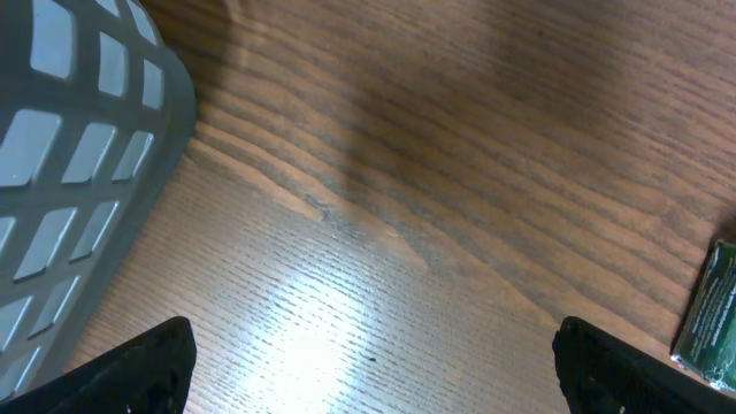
Say how far the tool tip is from the grey basket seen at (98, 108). In inches, please. Digits only.
4.5

Self-check: in my camera frame, up or down to aim at the dark green packet?
down

At what distance from the camera does the dark green packet appear? In inches, please. Digits only.
6.8

What lateral correction lines the TCP up with the dark green packet? In inches, please. Digits only. Use signs: + is right.
6.1

